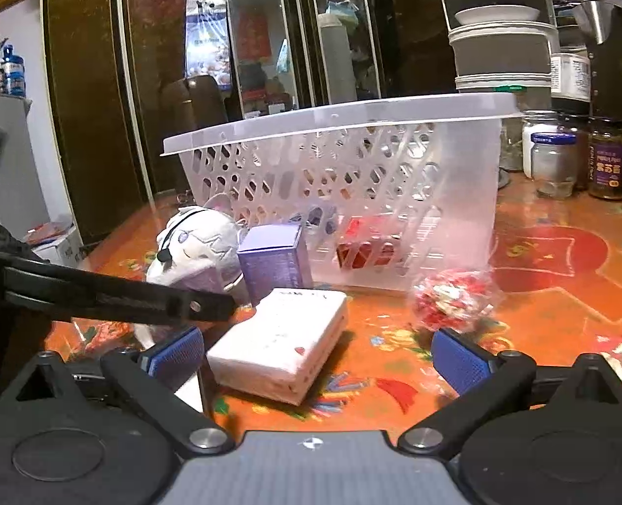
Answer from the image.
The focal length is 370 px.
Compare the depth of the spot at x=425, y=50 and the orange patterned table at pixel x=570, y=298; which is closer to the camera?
The orange patterned table at pixel x=570, y=298
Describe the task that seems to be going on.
A gripper seems to be reaching for items on a table, perhaps to pick up the white packet.
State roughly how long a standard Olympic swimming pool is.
A standard Olympic swimming pool is 50 metres long.
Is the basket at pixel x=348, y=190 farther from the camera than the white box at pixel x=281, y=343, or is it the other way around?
The basket
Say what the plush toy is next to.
The plush toy is next to a small purple box, in front of the plastic basket.
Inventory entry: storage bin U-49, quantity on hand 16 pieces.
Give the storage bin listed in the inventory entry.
Bin U-49
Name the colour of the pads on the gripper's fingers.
The pads on the gripper's fingers are blue.
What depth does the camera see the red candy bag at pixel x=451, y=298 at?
About 0.182 m
